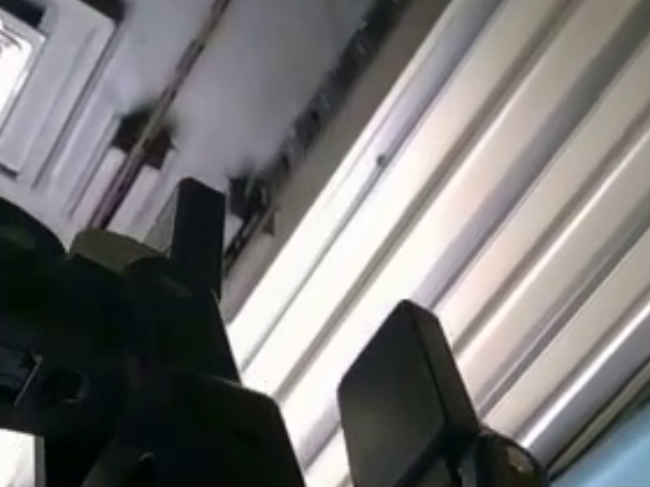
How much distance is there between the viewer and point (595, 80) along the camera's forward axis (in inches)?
10.59

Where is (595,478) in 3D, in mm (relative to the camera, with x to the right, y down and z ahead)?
(85, 74, 288)

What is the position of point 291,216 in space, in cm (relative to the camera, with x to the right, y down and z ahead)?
(-1.0, -0.8, 27.4)

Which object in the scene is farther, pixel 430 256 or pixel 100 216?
pixel 430 256

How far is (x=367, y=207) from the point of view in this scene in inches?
11.07

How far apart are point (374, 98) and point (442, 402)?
0.147 m

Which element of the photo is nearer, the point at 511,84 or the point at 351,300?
the point at 511,84

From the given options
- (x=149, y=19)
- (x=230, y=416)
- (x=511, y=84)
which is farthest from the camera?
(x=511, y=84)

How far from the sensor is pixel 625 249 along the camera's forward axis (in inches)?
11.45

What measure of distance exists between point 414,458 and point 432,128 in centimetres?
15.9

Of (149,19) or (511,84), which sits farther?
(511,84)

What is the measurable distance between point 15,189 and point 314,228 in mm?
89

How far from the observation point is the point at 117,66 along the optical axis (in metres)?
0.252

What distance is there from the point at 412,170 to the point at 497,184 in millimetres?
26

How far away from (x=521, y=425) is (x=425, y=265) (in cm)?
7.1

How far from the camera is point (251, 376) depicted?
304mm

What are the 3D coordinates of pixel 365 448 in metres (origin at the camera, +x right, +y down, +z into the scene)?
(0.006, 0.032, 0.141)

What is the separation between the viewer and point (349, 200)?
28.0 cm

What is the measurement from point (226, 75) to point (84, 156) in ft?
0.152

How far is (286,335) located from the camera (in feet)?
0.976

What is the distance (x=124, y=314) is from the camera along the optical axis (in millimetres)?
106

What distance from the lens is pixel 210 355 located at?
104mm

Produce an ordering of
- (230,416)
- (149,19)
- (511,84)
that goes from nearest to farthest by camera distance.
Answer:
(230,416), (149,19), (511,84)
